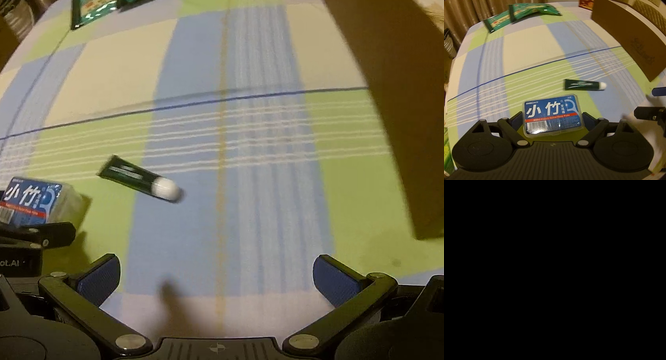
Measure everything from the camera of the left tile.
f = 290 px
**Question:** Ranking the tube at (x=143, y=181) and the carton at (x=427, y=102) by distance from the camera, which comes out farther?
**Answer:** The tube.

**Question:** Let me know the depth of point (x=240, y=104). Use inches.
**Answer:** Somewhere near 10.2 inches.

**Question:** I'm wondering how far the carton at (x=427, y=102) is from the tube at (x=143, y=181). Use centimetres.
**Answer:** Just about 20.4 centimetres.

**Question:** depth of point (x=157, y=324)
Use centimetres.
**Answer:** 17.4 centimetres, roughly.

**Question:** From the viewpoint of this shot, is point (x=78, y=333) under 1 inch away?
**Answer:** no

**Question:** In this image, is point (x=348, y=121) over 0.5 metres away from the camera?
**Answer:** no

